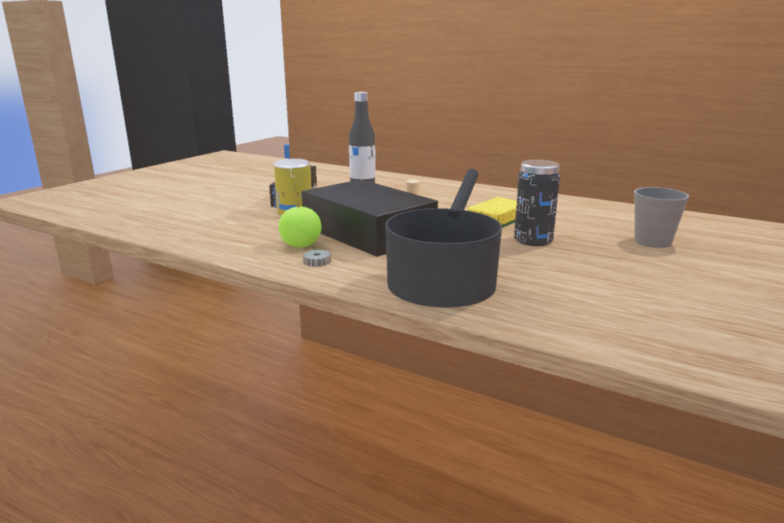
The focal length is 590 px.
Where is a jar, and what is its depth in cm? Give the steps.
Location: (536, 202)
Opposite edges: (532, 245), (541, 159)
Apparent span = √((541 - 532)² + (245 - 159)²) = 86 px
Real span ≈ 15.0 cm
Depth = focal length × real span / apparent span = 590 × 15.0 / 86 = 102.9 cm
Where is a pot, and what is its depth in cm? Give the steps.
Location: (443, 262)
Opposite edges: (386, 240), (501, 237)
Apparent span = √((501 - 386)² + (240 - 237)²) = 115 px
Real span ≈ 16.0 cm
Depth = focal length × real span / apparent span = 590 × 16.0 / 115 = 82.1 cm
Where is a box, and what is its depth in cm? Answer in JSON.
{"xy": [361, 212], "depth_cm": 100.4}
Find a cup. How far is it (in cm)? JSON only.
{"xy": [657, 215], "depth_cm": 101.6}
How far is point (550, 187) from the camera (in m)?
1.009
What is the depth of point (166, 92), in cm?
285.0
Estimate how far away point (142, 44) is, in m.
2.829
